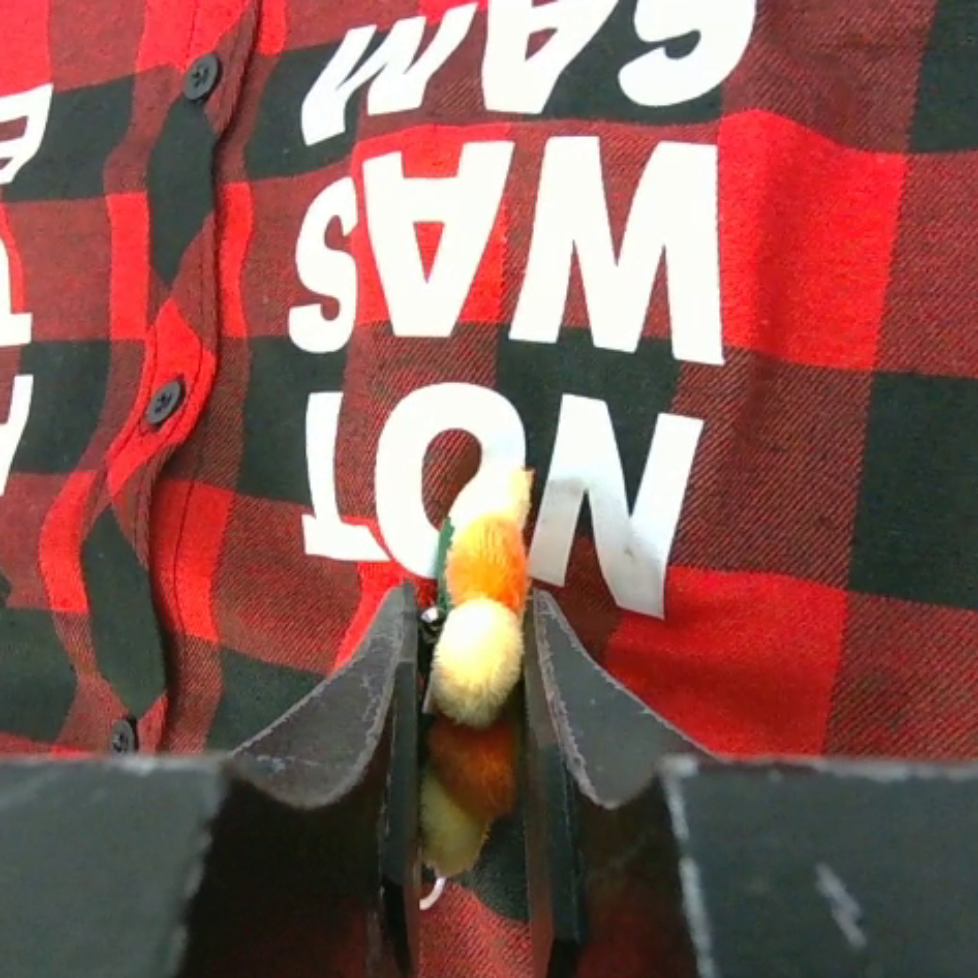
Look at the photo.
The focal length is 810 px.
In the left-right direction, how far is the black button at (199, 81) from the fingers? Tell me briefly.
Maybe 2.7 in left.
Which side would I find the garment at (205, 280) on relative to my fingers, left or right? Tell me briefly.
Left!
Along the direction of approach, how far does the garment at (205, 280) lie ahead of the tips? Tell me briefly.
About 3.4 in along the axis.
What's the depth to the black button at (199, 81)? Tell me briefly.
It's 7.9 in away.
